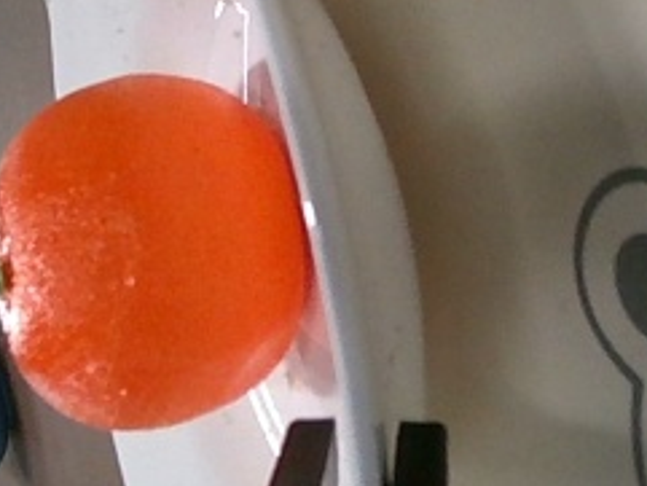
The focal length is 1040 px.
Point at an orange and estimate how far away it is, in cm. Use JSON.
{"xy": [151, 253], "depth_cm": 18.9}
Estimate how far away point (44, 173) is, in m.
0.194
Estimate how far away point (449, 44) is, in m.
0.190
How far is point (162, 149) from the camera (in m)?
0.197
